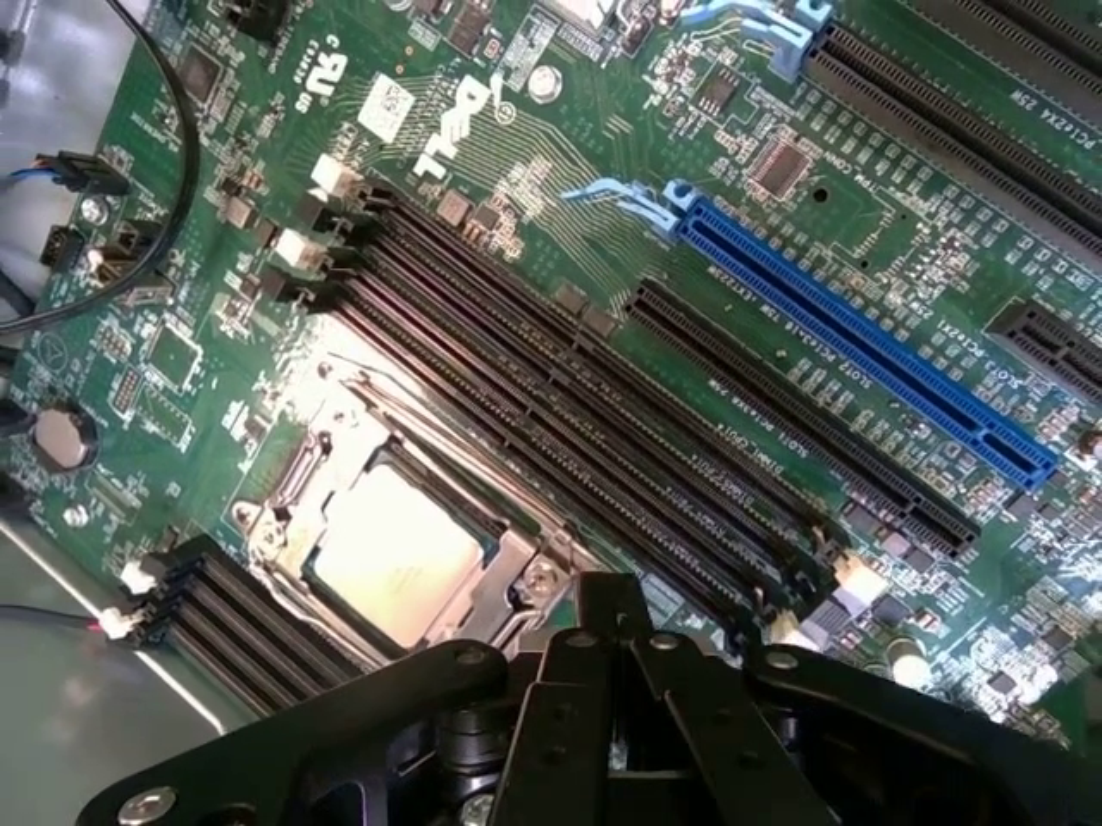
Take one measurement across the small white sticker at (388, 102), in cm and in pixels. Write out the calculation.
Physical span ≈ 1.3 cm
Edge pixels: (372, 134), (398, 85)
Span in pixels = √((398 − 372)² + (134 − 85)²) = 55 px
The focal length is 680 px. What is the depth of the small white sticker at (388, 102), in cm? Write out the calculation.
Depth = focal length × physical span ÷ span in pixels = 680 × 1.3 ÷ 55 = 16.1 cm
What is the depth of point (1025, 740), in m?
0.084
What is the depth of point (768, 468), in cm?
15.9
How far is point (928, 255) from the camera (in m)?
0.141
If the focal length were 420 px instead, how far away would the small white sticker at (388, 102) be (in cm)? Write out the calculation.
Depth = focal length × physical span ÷ span in pixels = 420 × 1.3 ÷ 55 = 9.9 cm
